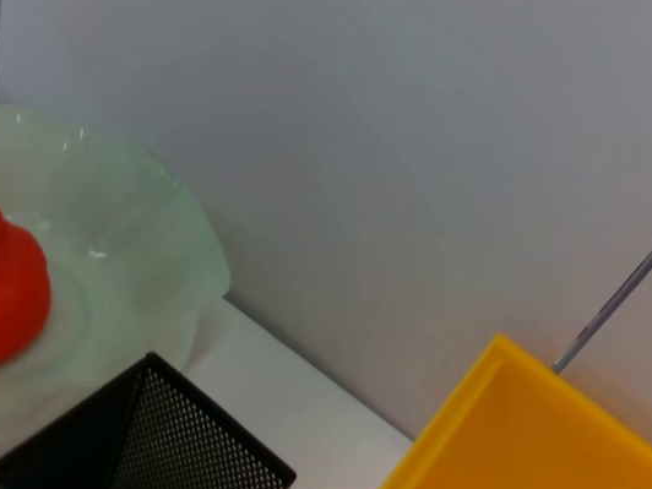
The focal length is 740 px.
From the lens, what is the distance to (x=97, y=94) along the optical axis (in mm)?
462

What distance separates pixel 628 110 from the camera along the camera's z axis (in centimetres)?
29.8

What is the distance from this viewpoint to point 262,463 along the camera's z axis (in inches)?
10.51

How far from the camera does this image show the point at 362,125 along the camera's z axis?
370 millimetres

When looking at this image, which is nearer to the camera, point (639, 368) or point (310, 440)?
point (639, 368)

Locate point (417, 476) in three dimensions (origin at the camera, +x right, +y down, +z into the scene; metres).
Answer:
(0.034, 0.085, 0.275)

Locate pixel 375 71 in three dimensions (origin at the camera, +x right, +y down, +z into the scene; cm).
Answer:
(2.4, -8.3, 35.4)

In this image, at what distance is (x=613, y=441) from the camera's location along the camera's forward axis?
33.1 centimetres

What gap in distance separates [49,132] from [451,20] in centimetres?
24.8

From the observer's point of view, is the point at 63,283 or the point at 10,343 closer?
the point at 10,343

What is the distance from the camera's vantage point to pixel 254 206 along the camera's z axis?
16.91 inches

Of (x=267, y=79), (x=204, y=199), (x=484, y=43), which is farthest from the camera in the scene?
(x=204, y=199)

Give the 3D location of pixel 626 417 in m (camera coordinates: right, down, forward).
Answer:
(0.142, 0.082, 0.352)

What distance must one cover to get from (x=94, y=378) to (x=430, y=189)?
0.195 meters

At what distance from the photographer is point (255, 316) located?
1.518 ft

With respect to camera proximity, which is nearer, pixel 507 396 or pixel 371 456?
pixel 507 396

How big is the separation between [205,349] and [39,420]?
9.9 cm

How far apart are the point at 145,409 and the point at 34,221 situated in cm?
20.2

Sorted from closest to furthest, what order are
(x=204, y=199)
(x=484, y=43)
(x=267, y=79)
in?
1. (x=484, y=43)
2. (x=267, y=79)
3. (x=204, y=199)

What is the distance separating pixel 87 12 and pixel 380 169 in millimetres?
203

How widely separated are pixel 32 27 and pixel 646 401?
1.337 ft

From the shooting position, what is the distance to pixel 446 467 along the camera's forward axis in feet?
1.269

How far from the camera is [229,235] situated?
0.449 metres
